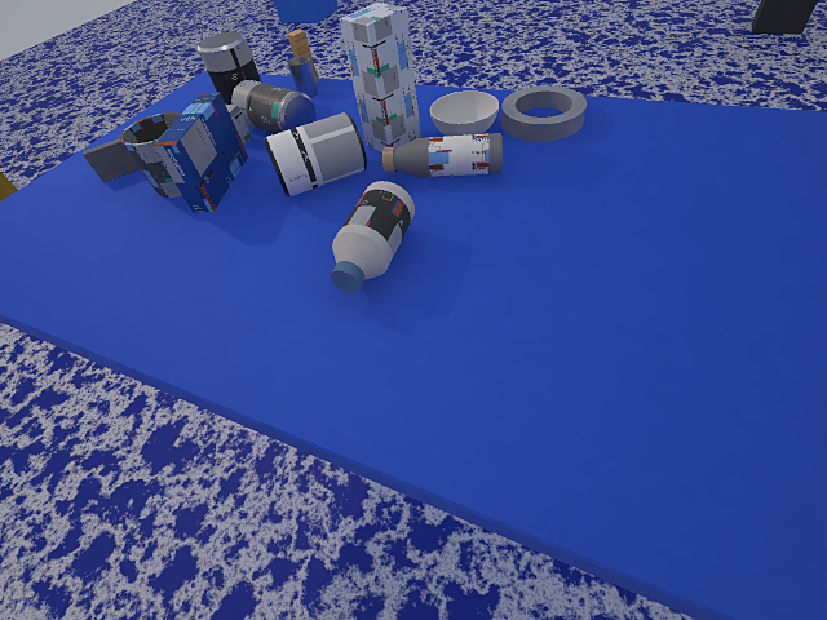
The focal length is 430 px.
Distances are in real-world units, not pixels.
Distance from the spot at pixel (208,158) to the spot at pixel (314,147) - 147mm
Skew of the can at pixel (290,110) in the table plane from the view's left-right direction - 37°
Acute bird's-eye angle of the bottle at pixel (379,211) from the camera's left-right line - 71°
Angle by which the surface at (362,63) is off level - 90°
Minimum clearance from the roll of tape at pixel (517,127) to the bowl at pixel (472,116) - 9mm
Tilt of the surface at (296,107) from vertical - 0°
